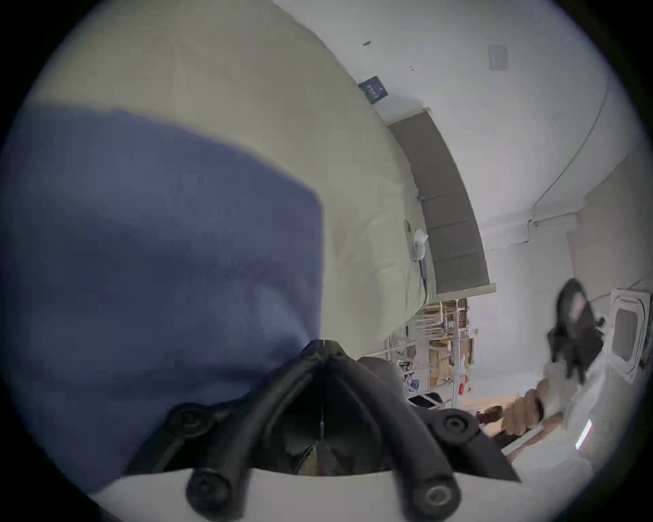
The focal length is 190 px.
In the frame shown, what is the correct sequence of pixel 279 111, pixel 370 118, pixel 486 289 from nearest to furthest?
pixel 279 111 → pixel 370 118 → pixel 486 289

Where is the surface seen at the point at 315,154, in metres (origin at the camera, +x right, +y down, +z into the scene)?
(-0.015, -0.137, 0.221)

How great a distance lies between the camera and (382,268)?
36.3 cm

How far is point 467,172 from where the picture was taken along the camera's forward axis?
67.85 inches

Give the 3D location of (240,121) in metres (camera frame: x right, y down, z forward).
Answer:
(-0.076, -0.123, 0.129)

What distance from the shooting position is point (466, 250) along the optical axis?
778 millimetres

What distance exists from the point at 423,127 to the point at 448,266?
0.86 metres

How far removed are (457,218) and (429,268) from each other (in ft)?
1.02

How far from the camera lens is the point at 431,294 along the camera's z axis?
2.570 feet

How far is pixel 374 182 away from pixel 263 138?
308 millimetres

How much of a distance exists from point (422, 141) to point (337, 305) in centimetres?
116.5

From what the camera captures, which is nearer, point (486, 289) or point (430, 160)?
point (486, 289)

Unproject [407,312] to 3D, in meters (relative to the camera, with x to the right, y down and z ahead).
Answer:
(0.216, 0.134, 0.474)

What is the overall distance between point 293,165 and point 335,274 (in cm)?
13.5

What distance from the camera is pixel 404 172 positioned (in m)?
0.77

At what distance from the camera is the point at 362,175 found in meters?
0.35

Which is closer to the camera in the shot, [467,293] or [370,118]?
[370,118]

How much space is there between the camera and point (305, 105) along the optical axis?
0.22m

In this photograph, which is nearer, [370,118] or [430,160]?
[370,118]

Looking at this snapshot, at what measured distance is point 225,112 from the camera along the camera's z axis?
0.12 meters

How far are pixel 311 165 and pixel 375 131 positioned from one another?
532 millimetres

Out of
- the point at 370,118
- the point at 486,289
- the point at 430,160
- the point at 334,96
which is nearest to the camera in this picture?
the point at 334,96

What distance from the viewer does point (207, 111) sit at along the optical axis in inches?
3.98
